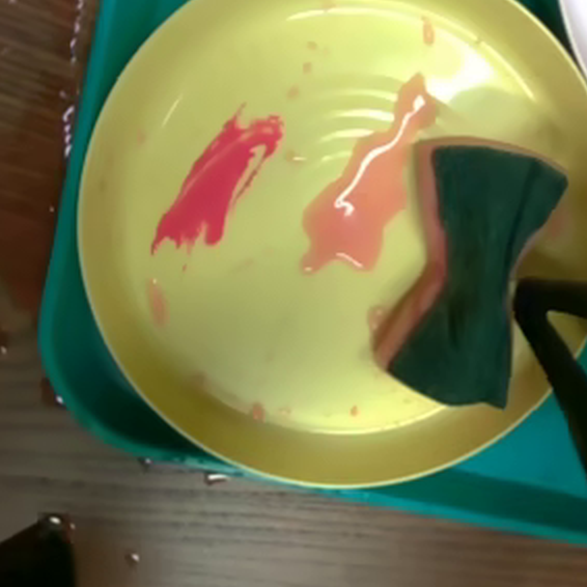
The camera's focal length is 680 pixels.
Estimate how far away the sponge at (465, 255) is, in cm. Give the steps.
True size ≈ 8.9 cm
Opposite edges: (427, 394), (497, 144)
Apparent size = √((497 − 427)² + (394 − 144)²) = 260 px
Depth = focal length × true size / apparent size = 680 × 8.9 / 260 = 23.3 cm
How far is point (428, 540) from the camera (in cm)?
29.9
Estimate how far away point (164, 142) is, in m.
0.226
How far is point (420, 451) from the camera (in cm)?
26.6
